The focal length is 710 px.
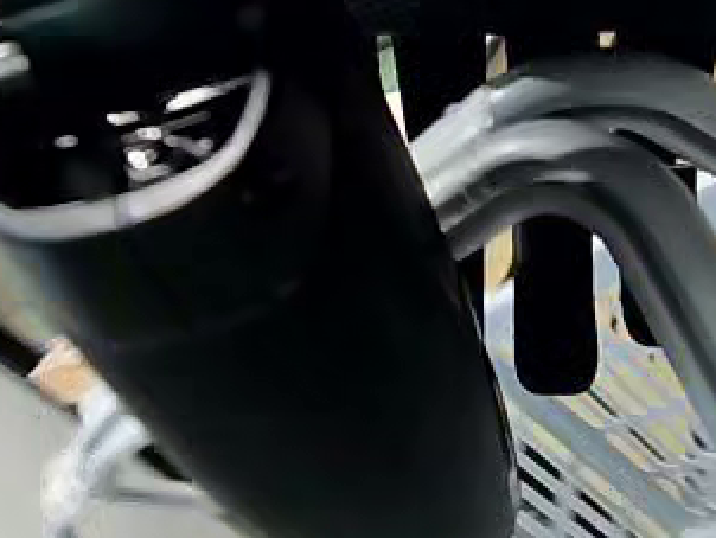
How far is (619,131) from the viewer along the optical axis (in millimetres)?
74

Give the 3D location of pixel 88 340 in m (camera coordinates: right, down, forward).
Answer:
(-0.021, 0.006, 0.062)

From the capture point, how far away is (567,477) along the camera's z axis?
1.222 feet

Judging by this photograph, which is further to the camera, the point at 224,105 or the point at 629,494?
the point at 629,494

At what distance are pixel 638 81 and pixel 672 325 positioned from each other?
2.7 centimetres

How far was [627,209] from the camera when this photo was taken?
0.242 ft

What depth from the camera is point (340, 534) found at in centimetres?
7.9

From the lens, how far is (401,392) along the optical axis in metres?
0.069

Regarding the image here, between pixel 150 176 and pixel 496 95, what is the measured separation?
38 millimetres

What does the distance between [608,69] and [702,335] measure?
0.030 m

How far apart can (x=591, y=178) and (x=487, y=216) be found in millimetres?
12

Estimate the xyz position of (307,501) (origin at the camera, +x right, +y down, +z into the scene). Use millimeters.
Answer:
(-5, 23, 75)

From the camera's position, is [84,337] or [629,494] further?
[629,494]

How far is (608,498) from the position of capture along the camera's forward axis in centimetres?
39.0

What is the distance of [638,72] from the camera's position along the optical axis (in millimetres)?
72

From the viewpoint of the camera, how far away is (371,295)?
0.206ft

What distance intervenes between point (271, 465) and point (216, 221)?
0.089 ft

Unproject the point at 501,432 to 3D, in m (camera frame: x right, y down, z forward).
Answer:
(0.017, 0.019, 0.082)

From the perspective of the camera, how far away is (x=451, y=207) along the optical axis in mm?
79
